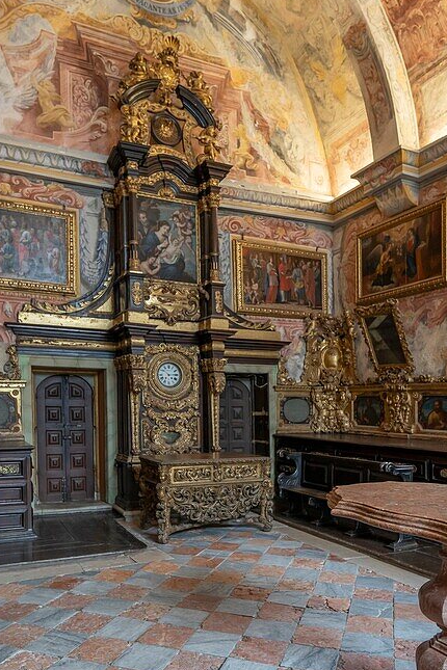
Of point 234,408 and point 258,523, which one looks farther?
point 234,408

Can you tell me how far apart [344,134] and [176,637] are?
9593mm

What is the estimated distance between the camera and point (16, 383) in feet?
28.1

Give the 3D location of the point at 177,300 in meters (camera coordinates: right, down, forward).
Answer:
(-0.79, -0.61, 9.61)

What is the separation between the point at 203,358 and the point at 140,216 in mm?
2640

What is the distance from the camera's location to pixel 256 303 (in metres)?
10.6

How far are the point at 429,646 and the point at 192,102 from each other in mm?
8840

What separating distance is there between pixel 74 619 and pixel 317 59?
34.0 feet

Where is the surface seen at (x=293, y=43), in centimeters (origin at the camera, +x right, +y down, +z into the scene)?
(141, -591, 1106)

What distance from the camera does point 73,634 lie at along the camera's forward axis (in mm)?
4446

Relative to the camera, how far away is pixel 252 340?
33.4 feet

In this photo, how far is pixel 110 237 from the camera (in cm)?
957

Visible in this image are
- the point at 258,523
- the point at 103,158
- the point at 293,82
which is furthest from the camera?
the point at 293,82

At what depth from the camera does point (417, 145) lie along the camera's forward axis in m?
9.37

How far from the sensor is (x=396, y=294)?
9.68m

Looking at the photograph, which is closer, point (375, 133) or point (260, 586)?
point (260, 586)

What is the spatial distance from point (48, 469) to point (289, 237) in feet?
19.8

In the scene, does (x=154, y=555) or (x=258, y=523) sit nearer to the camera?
(x=154, y=555)

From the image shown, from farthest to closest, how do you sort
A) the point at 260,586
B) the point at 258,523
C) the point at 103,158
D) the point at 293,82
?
the point at 293,82 → the point at 103,158 → the point at 258,523 → the point at 260,586

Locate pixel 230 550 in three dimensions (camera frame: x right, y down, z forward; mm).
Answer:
(76, 2521, 6886)

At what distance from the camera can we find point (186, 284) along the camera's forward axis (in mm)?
9724

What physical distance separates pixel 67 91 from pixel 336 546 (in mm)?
8244

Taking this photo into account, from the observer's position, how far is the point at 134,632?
4.48 metres
